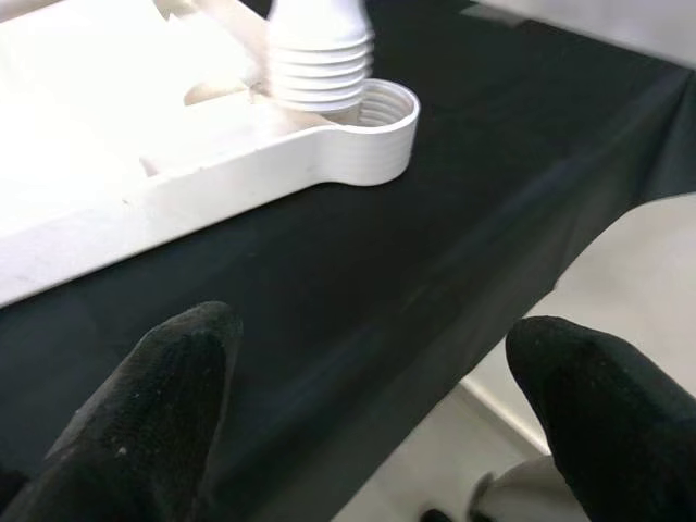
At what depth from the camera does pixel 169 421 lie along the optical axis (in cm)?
6.5

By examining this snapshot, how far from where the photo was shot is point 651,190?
385 mm

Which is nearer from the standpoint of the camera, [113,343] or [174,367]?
[174,367]

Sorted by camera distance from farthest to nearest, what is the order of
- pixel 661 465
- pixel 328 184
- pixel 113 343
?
pixel 328 184
pixel 113 343
pixel 661 465

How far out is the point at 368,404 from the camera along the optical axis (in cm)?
19.6

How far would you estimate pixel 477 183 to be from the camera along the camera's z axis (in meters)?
0.260

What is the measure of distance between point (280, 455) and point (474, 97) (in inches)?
11.17

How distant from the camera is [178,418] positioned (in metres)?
0.067

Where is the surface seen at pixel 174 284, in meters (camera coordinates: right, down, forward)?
(-0.081, 0.011, 0.199)

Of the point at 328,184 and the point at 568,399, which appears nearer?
the point at 568,399

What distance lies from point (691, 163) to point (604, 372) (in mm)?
399

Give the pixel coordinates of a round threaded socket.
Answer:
[381, 119]

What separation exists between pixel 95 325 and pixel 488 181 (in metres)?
0.220

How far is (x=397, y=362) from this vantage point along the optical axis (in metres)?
0.204

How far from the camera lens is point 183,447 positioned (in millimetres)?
68

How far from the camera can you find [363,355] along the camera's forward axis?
19.0 centimetres

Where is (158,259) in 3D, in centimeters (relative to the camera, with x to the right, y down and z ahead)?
(-9.3, -0.1, 20.9)

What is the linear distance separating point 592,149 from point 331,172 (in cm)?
18.3
